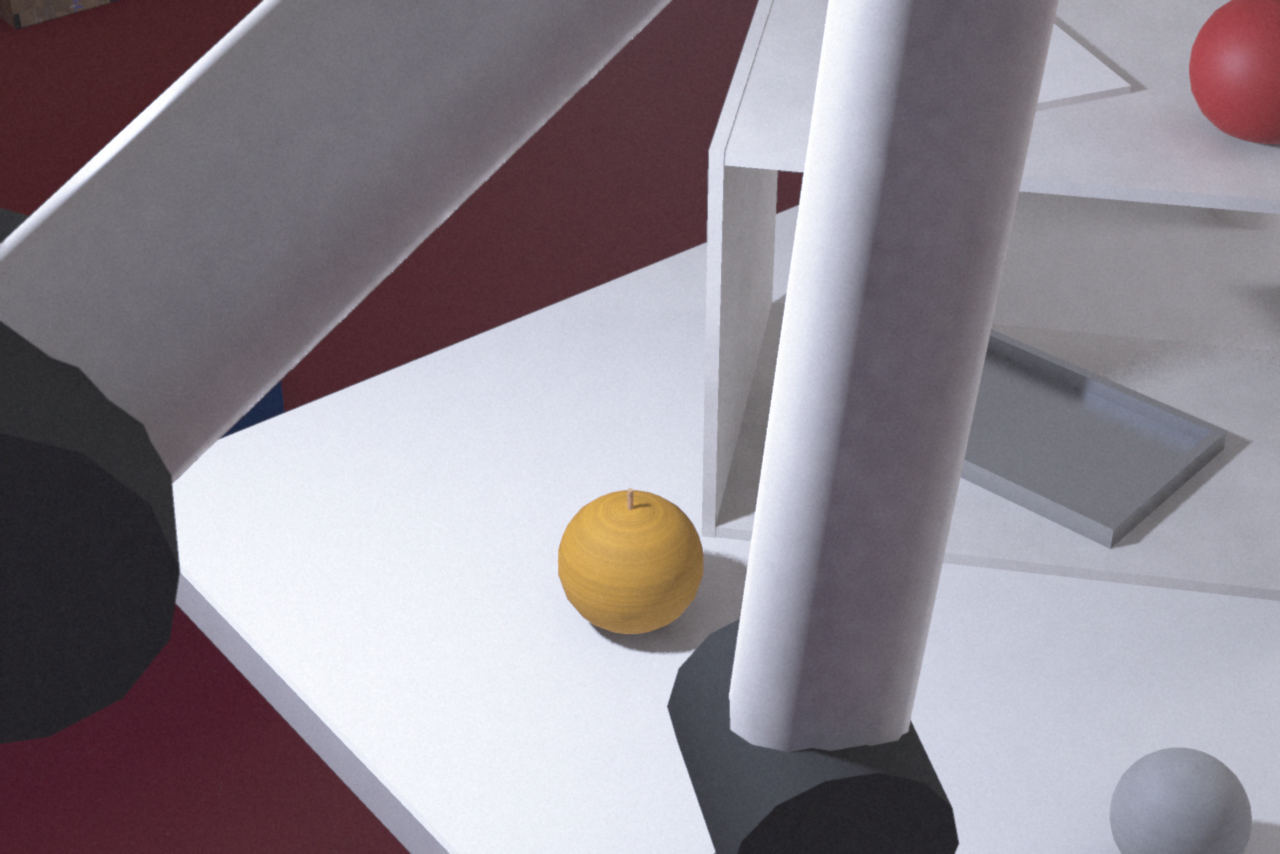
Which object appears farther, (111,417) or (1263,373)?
(1263,373)

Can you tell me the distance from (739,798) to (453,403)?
463 mm

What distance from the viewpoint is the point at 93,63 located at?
354.7 centimetres

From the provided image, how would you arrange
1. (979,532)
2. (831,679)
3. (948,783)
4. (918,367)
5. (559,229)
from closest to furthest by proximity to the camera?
(918,367) → (831,679) → (948,783) → (979,532) → (559,229)

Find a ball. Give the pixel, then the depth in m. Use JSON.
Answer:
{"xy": [1180, 806], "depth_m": 0.845}

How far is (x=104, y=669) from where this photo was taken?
1.482 ft

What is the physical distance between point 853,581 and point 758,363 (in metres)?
0.49

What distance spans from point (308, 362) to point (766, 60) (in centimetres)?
190.0

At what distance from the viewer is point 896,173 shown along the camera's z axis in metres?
0.60

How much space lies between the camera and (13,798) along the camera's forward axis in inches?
86.98

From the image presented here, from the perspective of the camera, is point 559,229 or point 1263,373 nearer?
point 1263,373

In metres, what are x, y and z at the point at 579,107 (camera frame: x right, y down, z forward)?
(-0.093, -0.492, 3.421)

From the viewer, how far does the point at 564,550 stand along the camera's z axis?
38.66 inches

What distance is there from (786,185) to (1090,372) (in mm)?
2105

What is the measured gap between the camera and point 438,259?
3.05 meters

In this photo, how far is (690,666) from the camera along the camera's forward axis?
0.78 meters

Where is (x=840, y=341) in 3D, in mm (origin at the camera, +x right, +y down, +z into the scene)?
(58, -25, 638)

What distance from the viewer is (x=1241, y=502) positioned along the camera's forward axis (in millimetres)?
1070
